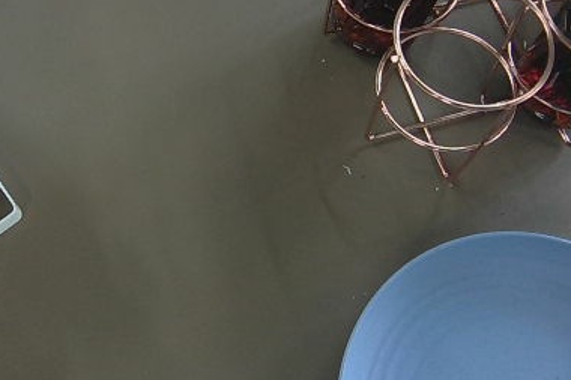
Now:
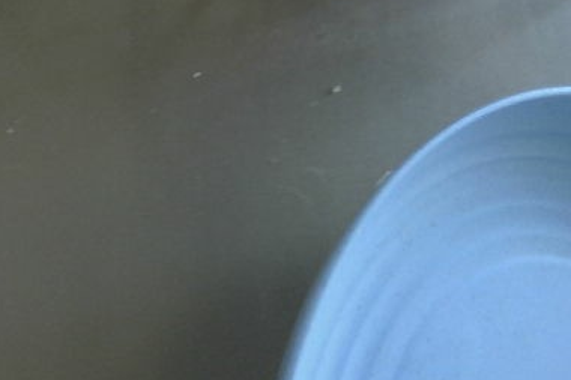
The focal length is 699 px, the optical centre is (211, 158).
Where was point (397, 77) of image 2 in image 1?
[550, 225]
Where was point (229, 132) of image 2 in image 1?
[468, 274]
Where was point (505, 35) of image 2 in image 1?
out of view
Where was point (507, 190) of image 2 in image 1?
out of view
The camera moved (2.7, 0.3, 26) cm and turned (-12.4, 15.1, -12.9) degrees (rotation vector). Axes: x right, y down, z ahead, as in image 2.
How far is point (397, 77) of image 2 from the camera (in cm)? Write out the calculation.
Same point in image 1: (550, 225)
Lens distortion: small
Corrected for the turn = (550, 225) rotated by (12.4, -15.1, 12.9) degrees = (339, 122)
Parallax in x = 339 - 397 = -58 px
Pixels from centre = 339 - 211 = 128 px
Depth = (focal length * move right - pixels from centre * move ahead) / parallax = (699 * 2.7 - 128 * 26) / (-58) = (1887.3 - 3328) / (-58) = -1440.7 / (-58) = 24.8 cm
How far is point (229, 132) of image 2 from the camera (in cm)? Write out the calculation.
Same point in image 1: (468, 274)
Lens distortion: small
Corrected for the turn = (468, 274) rotated by (12.4, -15.1, 12.9) degrees = (258, 150)
Parallax in x = 258 - 229 = 29 px
Pixels from centre = 258 - 211 = 47 px
Depth = (focal length * move right - pixels from centre * move ahead) / parallax = (699 * 2.7 - 47 * 26) / 29 = (1887.3 - 1222) / 29 = 665.3 / 29 = 22.9 cm
